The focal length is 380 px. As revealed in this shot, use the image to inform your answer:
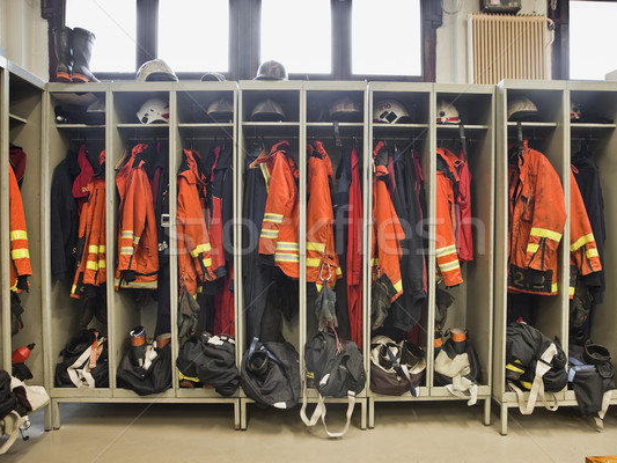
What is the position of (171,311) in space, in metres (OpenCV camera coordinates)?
(-0.80, 0.47, 2.28)

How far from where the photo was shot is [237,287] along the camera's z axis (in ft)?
7.45

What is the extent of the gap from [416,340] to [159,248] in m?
1.74

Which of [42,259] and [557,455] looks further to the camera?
[42,259]

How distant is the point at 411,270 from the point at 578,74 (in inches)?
93.0

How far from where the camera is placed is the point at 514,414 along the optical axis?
2358 millimetres

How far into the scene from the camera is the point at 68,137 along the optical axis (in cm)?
257

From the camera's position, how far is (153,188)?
241 centimetres

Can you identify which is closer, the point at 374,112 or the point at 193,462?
the point at 193,462

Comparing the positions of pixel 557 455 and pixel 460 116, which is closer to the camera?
pixel 557 455

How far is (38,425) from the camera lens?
2349mm

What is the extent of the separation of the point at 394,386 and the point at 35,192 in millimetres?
2398

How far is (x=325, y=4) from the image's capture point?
10.2ft

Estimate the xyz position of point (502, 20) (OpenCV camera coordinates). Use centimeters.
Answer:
(153, -166, 293)

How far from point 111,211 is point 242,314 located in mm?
986

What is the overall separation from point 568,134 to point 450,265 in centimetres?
103

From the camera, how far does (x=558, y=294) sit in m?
2.21

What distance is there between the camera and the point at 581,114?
2387mm

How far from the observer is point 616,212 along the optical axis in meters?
2.23

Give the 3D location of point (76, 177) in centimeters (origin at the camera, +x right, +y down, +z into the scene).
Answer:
(-146, -34, 247)

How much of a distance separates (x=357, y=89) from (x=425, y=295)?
4.19 feet
